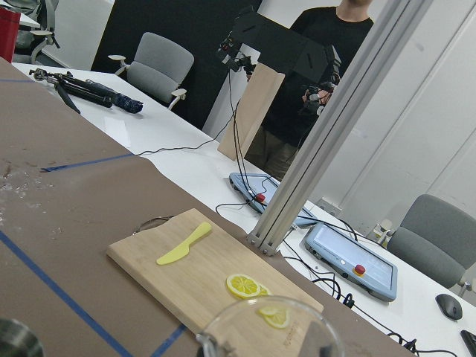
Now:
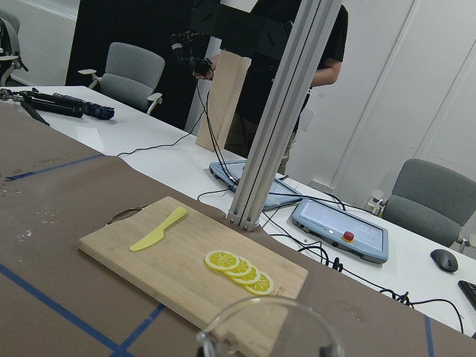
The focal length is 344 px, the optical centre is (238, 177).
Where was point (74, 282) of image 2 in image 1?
[101, 290]
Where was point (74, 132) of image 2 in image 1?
[102, 122]
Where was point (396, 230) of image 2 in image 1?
[405, 268]
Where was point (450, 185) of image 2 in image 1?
[460, 227]
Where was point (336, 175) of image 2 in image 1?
[346, 197]
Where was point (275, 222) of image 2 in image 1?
[288, 243]
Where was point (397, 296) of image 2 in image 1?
[404, 341]
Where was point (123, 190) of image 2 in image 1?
[151, 196]
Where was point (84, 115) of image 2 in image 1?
[113, 106]
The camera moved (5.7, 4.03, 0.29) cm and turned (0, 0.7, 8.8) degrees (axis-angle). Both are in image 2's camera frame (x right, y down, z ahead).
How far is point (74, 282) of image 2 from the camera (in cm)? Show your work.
Match in image 1: (101, 290)
Lens distortion: small
Corrected for the turn = (101, 290) rotated by (0, -0.7, -8.8) degrees = (115, 311)
Parallax in x = 115 − 74 = 41 px
Pixels from centre = 115 − 238 = -123 px
Depth = (focal length × move right − pixels from centre × move ahead) ÷ parallax = (344 × 5.7 − (-123) × 0.29) ÷ 41 = (1960.8 − (-35.67)) ÷ 41 = 1996.47 ÷ 41 = 48.7 cm
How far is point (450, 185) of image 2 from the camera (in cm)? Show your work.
Match in image 1: (460, 227)
Lens distortion: small
Corrected for the turn = (460, 227) rotated by (0, -0.7, -8.8) degrees = (459, 193)
Parallax in x = 459 − 450 = 9 px, too small to triangulate
Depth ≈ 192.6 cm
